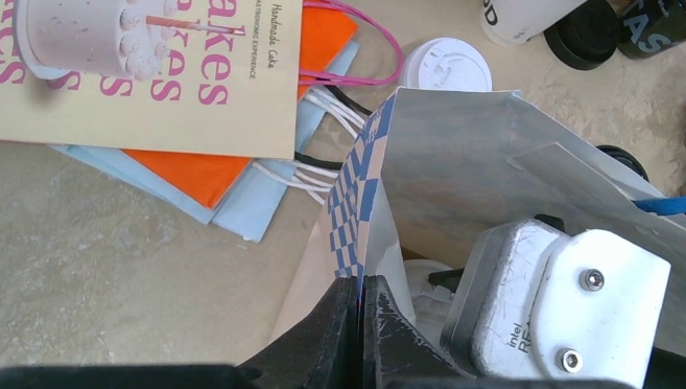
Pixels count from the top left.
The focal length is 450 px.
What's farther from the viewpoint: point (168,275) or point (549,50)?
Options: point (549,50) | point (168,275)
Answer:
point (549,50)
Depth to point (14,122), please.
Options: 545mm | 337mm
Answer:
337mm
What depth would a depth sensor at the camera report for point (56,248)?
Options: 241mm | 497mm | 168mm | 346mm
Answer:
346mm
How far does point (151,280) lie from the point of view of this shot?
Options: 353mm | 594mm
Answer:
353mm
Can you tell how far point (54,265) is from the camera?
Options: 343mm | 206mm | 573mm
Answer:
343mm
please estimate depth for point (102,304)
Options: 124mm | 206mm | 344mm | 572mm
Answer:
344mm
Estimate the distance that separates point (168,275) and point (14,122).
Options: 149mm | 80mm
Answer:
149mm
